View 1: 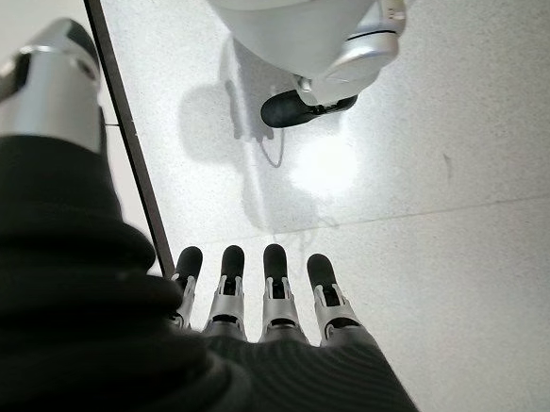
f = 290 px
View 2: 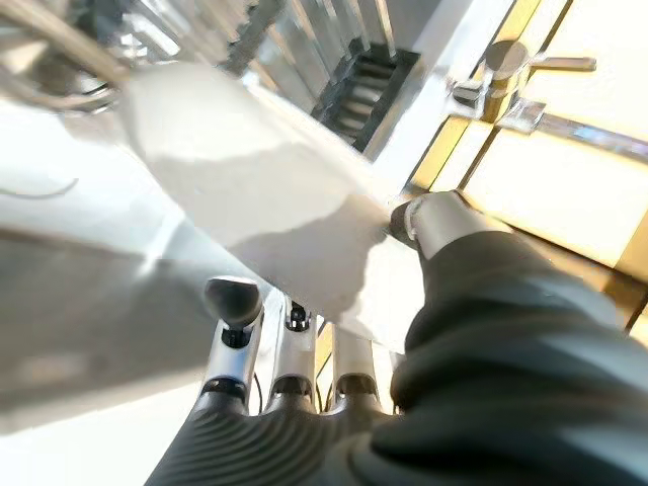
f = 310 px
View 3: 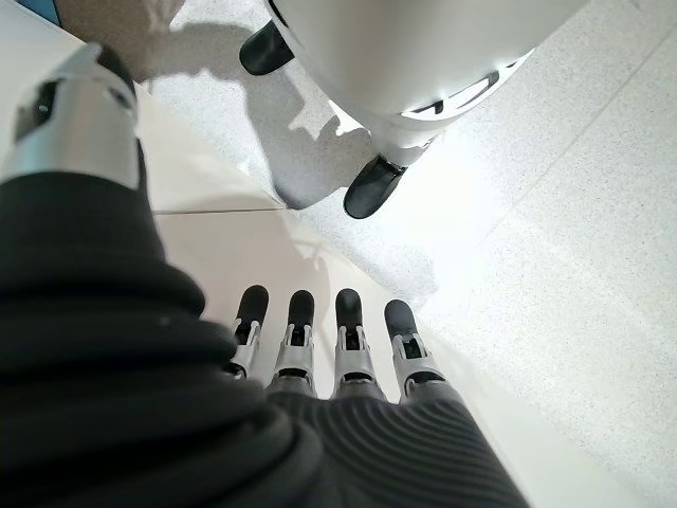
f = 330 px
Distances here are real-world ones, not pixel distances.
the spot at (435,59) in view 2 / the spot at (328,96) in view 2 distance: 4.9 inches
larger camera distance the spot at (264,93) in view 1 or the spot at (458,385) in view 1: The spot at (458,385) in view 1
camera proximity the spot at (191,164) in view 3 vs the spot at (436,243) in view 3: The spot at (191,164) in view 3
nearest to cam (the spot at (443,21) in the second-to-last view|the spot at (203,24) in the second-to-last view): The spot at (203,24) in the second-to-last view
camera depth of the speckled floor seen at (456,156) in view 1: 22.6 inches
